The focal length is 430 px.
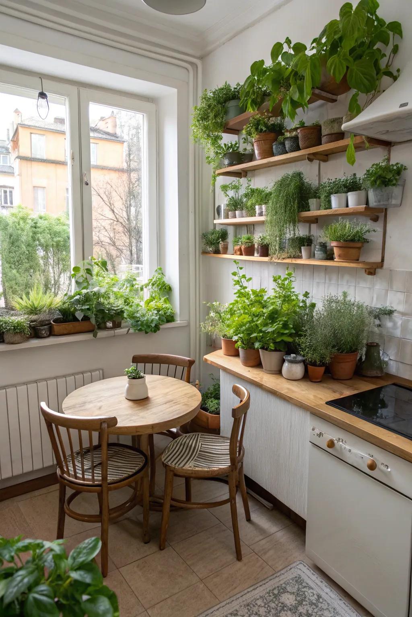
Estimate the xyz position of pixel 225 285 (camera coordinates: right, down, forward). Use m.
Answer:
(0.15, -0.18, 3.39)

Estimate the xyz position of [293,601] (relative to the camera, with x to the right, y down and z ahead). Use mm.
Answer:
(392, 1321, 1935)

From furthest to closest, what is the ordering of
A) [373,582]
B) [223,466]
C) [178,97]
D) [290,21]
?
1. [178,97]
2. [290,21]
3. [223,466]
4. [373,582]

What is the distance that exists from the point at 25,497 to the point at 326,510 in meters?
1.91

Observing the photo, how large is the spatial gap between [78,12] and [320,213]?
2019 millimetres

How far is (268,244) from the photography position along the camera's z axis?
278 cm

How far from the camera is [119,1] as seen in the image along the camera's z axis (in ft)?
9.05

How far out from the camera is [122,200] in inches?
133

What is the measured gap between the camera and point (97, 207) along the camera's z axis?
3.24 metres

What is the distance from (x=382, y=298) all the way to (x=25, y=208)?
7.73ft

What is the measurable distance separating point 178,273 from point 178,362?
853mm

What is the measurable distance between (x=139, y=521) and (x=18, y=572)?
2.07 metres

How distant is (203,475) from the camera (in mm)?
2141

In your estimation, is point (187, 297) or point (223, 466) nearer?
point (223, 466)

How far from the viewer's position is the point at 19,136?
9.48 ft

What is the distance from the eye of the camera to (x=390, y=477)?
1.65 metres

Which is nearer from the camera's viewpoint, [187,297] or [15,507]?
[15,507]

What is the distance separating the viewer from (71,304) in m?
2.96

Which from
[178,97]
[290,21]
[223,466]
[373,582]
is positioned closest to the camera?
[373,582]

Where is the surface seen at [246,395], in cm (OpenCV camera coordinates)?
(20, 44, 218)

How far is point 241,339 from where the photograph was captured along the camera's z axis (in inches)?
103

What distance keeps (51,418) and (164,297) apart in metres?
1.68

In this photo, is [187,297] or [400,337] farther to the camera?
[187,297]
